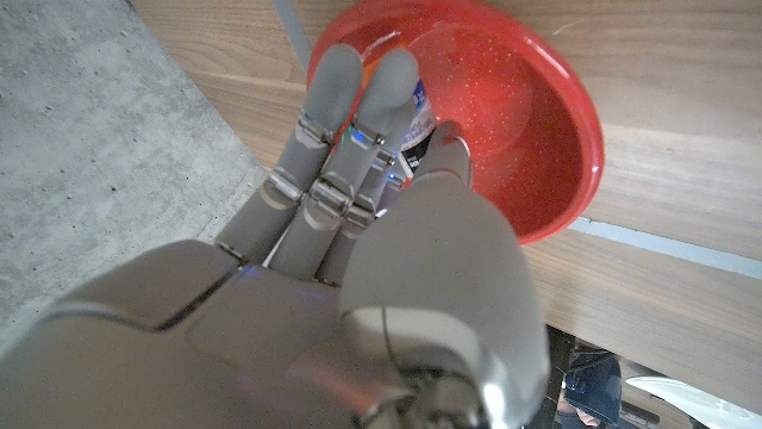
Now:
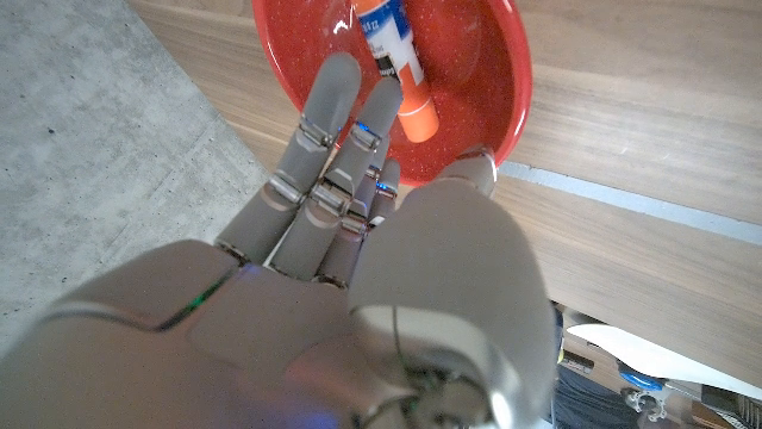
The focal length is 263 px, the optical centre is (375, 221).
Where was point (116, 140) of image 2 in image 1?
[166, 192]
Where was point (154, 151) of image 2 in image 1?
[198, 200]
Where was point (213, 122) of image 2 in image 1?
[252, 168]
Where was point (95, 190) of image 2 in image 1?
[146, 239]
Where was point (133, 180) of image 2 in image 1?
[179, 228]
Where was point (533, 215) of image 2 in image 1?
[592, 265]
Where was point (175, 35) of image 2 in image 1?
[224, 96]
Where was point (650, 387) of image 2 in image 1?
out of view
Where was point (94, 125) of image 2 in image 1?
[149, 181]
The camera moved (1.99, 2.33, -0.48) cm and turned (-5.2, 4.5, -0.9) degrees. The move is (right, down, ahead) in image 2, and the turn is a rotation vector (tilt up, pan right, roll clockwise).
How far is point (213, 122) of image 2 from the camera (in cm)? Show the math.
Match in image 1: (252, 168)
Lens distortion: small, but non-square pixels can throw off triangulation
Depth ≈ 43.8 cm
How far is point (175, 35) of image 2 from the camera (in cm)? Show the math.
Match in image 1: (224, 96)
Lens distortion: small, but non-square pixels can throw off triangulation
Depth ≈ 30.8 cm
